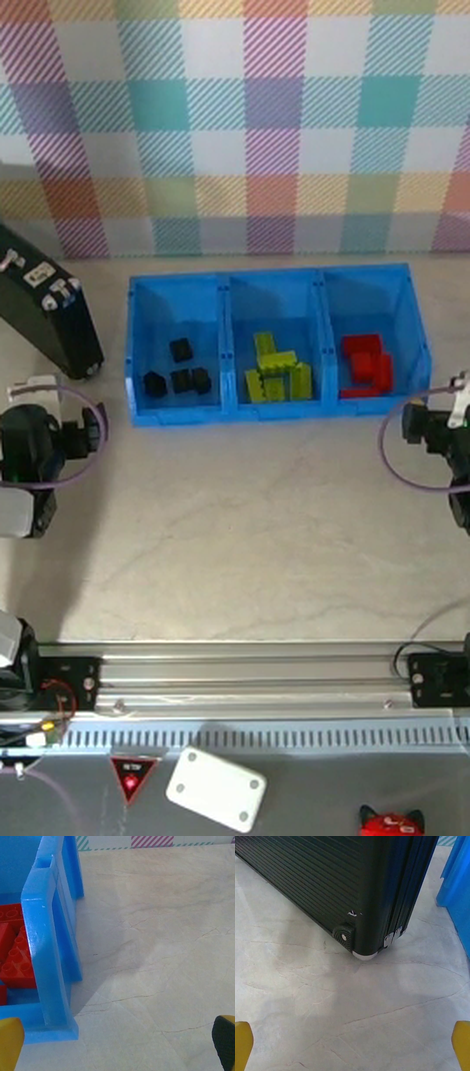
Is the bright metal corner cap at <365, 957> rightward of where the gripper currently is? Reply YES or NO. YES.
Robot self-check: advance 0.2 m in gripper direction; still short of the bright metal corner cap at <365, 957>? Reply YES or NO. NO.
